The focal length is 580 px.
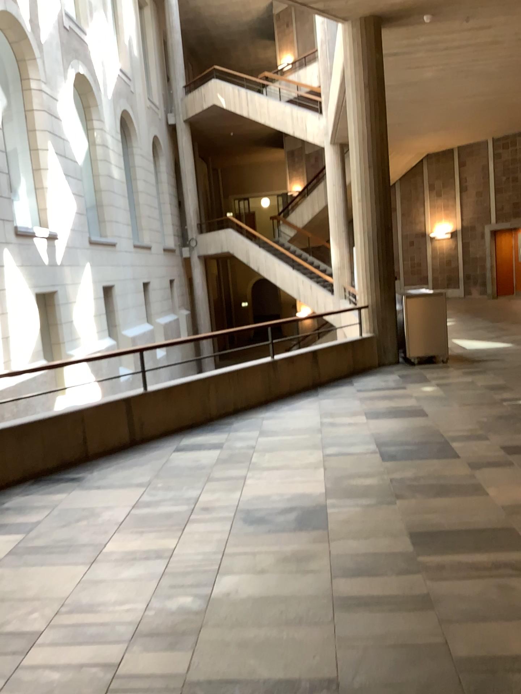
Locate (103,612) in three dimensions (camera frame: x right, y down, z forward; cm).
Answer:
(-75, 132, 280)

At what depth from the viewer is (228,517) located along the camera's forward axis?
374cm

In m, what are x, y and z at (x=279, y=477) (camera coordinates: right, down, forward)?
(0.15, 1.04, 4.39)

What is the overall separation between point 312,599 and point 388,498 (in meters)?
1.22

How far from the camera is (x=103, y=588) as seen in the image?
3.03m

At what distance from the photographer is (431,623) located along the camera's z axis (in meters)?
2.52

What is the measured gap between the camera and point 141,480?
15.2 ft

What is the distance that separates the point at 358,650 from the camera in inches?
93.7

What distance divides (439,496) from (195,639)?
1953mm

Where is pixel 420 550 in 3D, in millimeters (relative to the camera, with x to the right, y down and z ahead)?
(867, 1135, 3129)

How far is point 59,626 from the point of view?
273cm

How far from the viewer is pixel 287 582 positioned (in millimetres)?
2922

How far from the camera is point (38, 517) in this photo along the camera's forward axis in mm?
4043

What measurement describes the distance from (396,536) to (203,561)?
109cm

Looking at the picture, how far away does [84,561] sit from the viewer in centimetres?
334
